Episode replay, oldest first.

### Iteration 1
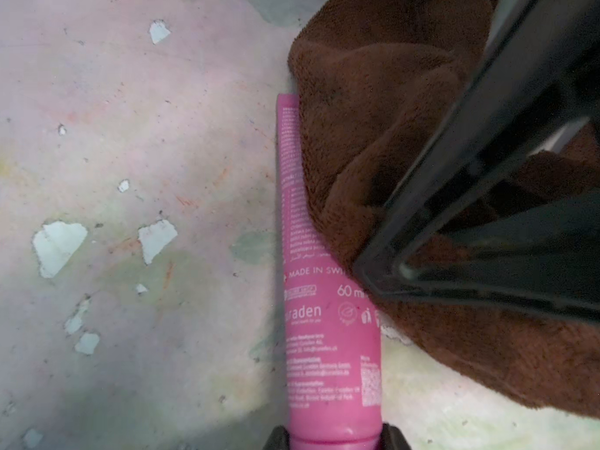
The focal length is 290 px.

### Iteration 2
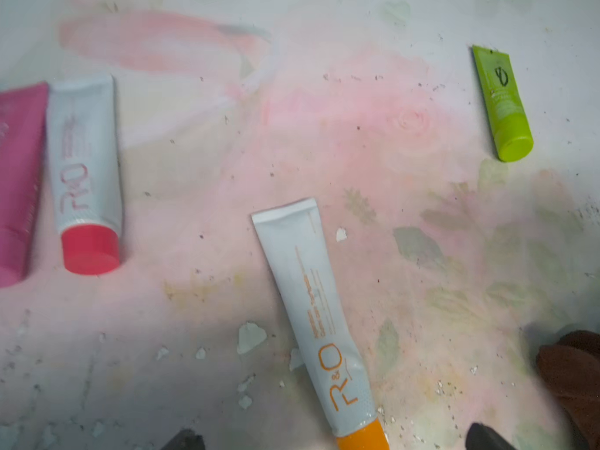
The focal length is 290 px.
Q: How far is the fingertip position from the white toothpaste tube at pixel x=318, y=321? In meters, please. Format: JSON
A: {"answer_m": 0.111}
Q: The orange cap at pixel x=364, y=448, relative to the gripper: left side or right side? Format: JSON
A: {"answer": "right"}
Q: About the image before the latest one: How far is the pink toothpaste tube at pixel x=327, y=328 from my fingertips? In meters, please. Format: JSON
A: {"answer_m": 0.032}
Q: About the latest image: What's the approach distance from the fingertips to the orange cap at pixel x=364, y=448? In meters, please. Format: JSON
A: {"answer_m": 0.043}
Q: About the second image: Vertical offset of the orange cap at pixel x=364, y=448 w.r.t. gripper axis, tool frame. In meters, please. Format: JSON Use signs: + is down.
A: {"down_m": 0.078}
